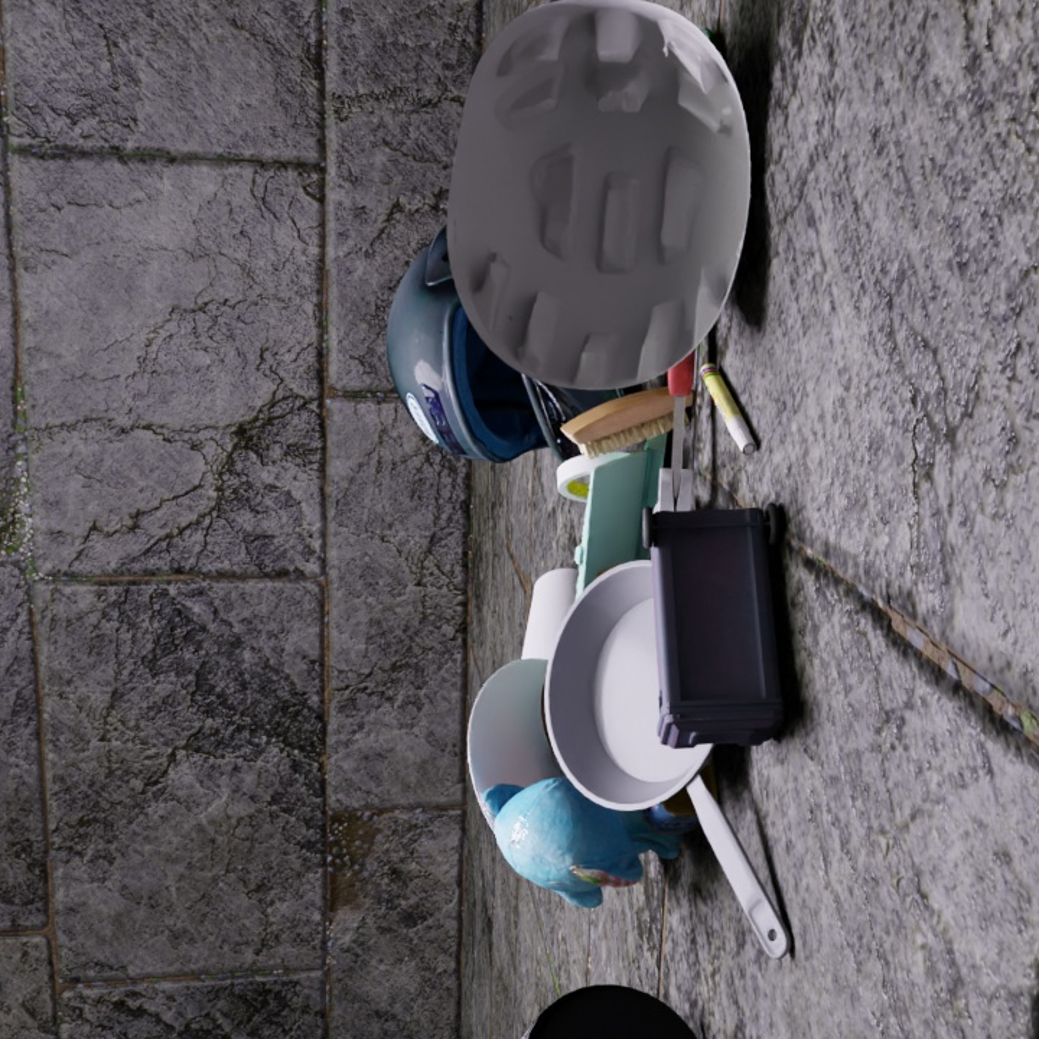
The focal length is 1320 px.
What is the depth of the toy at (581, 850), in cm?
115.2
